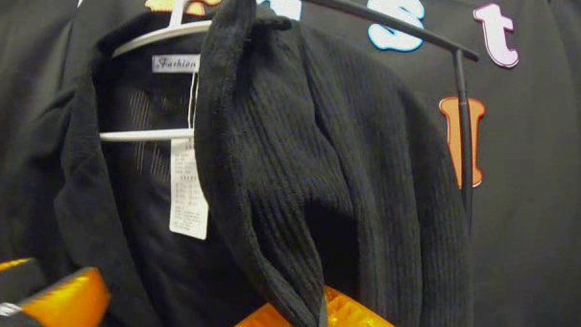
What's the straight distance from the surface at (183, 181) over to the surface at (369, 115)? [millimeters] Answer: 159 mm
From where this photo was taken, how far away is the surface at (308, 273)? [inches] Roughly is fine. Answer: 5 in
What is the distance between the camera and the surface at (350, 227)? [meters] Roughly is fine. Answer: 0.14 m
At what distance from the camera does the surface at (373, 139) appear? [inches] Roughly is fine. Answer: 7 in
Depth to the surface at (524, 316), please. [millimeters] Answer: 734 mm
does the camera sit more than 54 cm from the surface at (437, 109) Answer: Yes
